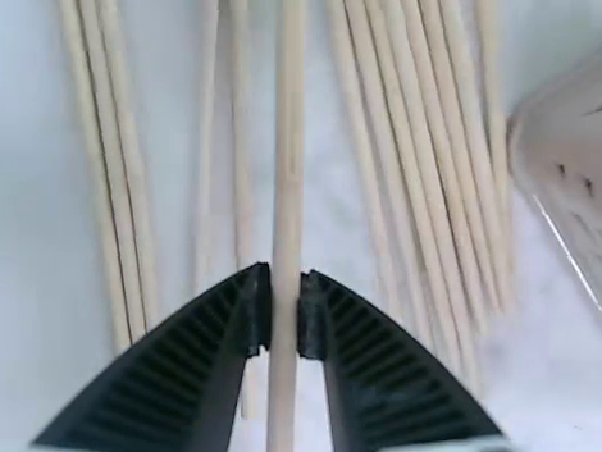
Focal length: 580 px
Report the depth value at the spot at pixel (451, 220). 0.207 m
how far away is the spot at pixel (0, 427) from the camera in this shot 0.231 m
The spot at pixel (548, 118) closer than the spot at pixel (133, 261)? Yes
